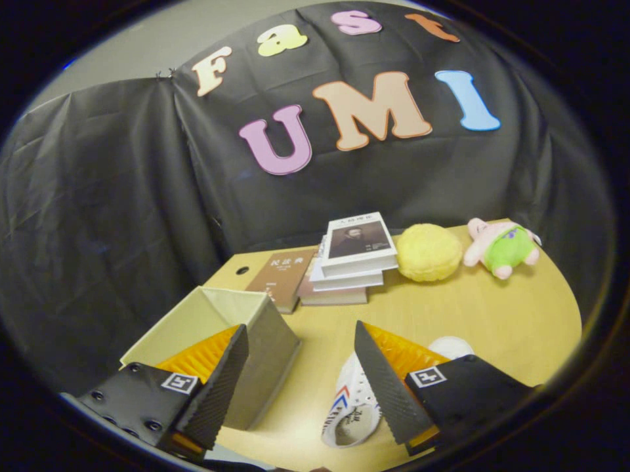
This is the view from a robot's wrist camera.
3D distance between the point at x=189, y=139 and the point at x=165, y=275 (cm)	81.6
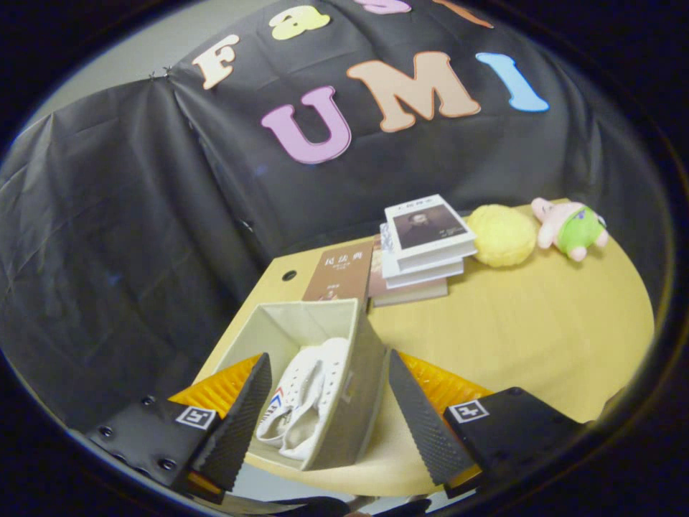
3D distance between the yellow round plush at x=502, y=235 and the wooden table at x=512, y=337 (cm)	24.1
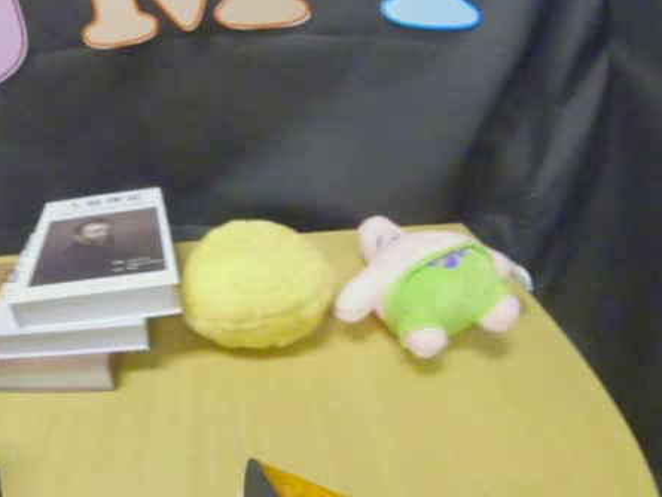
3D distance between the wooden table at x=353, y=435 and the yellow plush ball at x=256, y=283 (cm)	20.1
